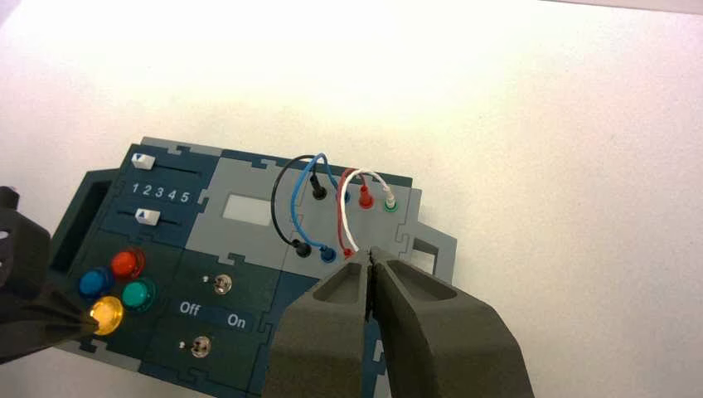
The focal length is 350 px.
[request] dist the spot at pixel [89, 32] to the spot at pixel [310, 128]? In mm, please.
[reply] 450 mm.
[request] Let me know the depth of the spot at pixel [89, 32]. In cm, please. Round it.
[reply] 59 cm.
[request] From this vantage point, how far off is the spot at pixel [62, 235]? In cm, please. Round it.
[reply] 35 cm.
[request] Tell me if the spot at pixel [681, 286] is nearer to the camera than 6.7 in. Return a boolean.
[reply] False
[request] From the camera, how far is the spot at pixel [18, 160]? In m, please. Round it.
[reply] 0.51 m.
